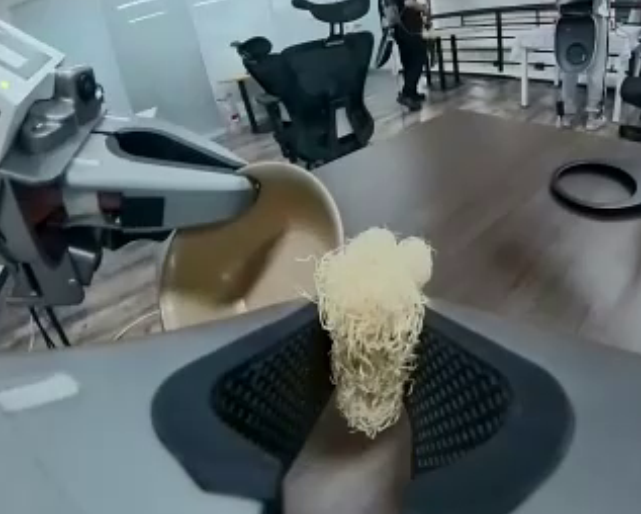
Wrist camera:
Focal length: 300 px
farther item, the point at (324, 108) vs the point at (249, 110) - the point at (249, 110)
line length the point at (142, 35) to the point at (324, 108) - 3.14 metres
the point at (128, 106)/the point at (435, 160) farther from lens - the point at (128, 106)
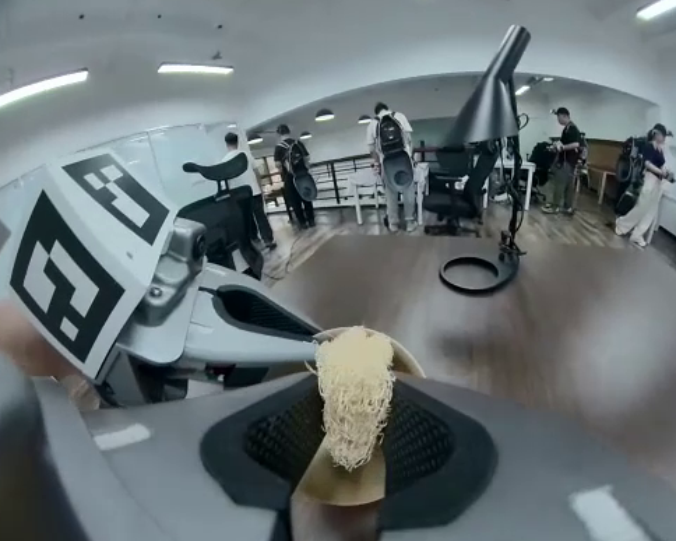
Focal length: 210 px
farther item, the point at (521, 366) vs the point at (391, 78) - the point at (391, 78)
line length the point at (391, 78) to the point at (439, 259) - 3.60 metres
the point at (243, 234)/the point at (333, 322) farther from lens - the point at (243, 234)
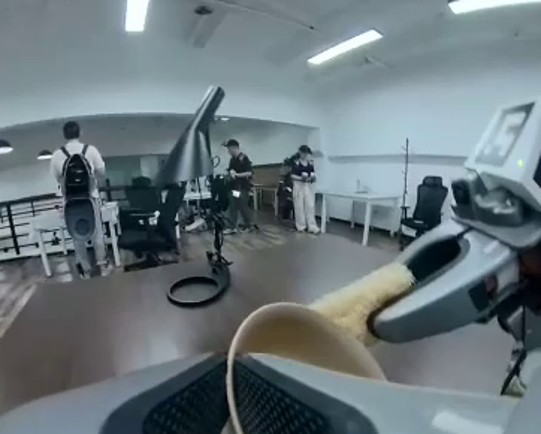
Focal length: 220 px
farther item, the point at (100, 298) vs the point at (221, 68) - the point at (221, 68)
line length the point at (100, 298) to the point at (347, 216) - 4.58 metres
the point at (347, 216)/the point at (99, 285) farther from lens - the point at (347, 216)
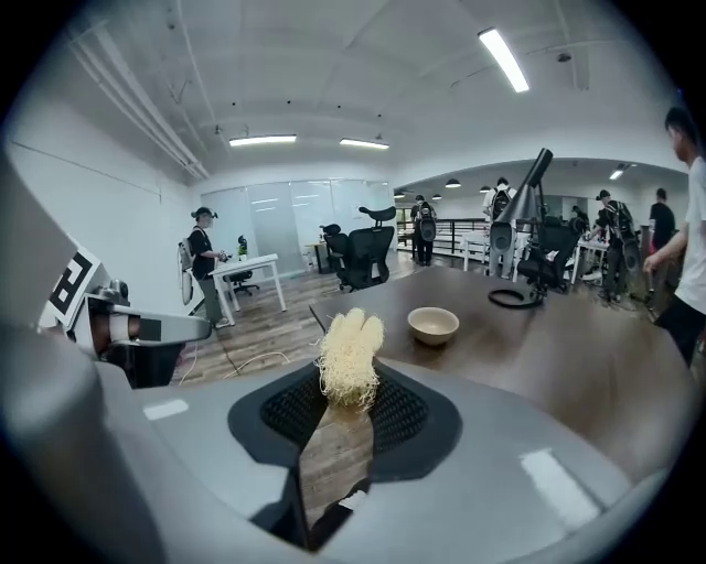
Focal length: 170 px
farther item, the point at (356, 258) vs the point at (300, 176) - the point at (300, 176)
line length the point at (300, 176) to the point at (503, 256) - 4.50 metres
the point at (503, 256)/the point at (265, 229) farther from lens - the point at (265, 229)
